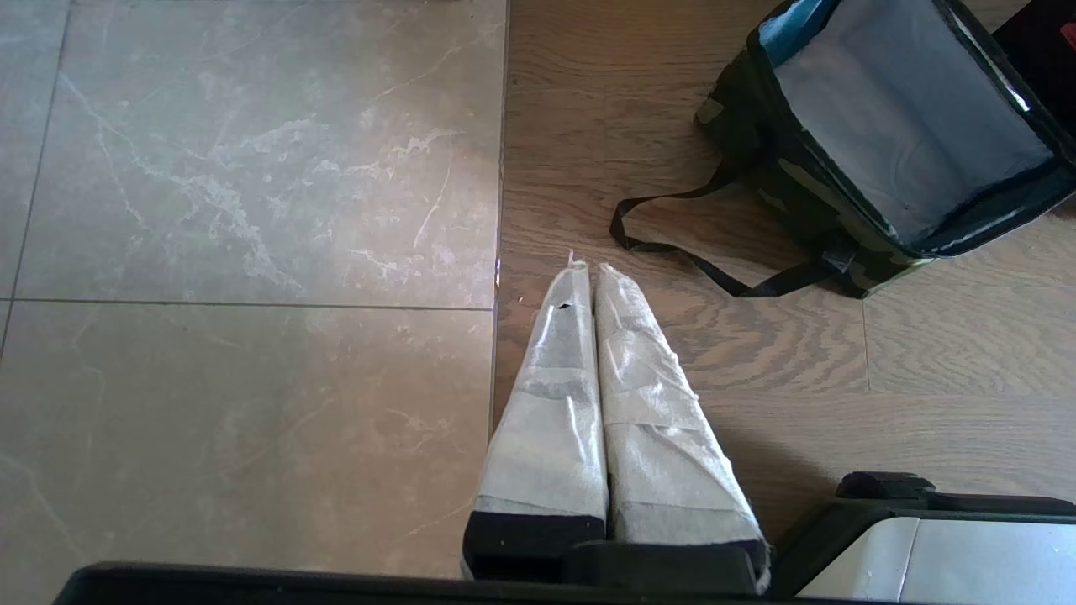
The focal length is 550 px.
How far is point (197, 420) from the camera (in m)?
0.654
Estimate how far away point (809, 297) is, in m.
0.650
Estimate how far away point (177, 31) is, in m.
0.754
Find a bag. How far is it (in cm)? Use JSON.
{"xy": [872, 116], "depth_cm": 67.2}
